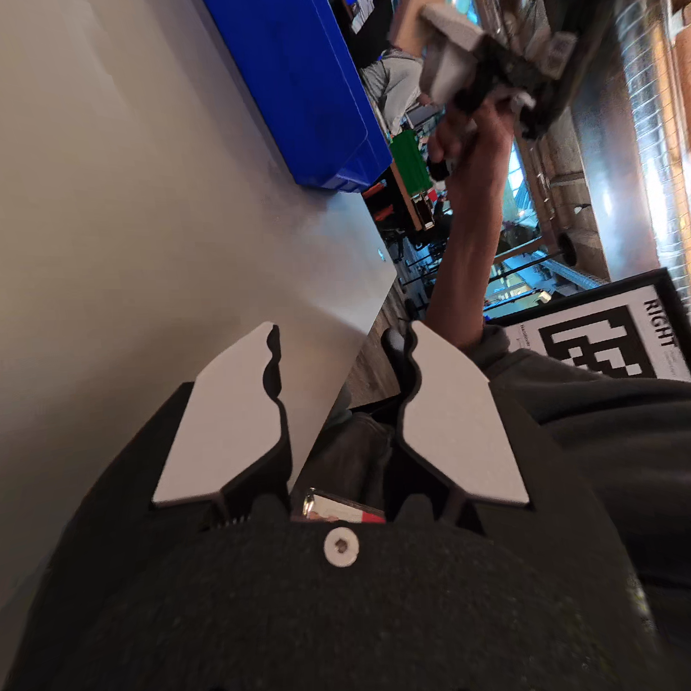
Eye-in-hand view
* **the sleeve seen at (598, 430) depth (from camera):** 11 inches
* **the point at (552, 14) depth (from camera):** 126 inches
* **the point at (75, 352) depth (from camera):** 4 inches
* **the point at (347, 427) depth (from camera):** 14 inches
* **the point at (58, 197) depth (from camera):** 5 inches
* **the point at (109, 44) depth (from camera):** 7 inches
